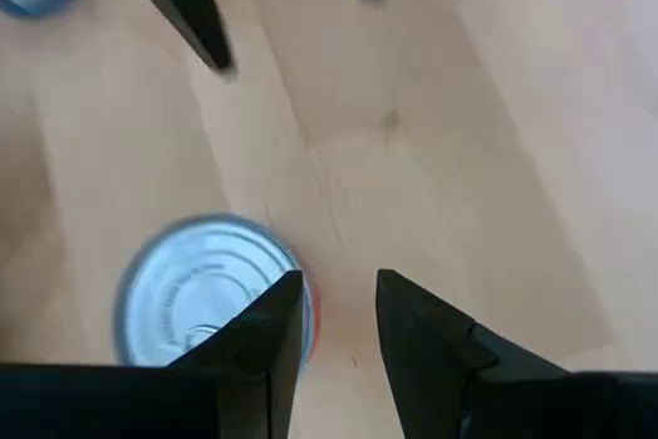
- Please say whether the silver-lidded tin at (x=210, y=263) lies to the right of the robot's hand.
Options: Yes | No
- No
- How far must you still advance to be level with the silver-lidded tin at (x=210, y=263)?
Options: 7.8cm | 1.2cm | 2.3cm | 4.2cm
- 4.2cm
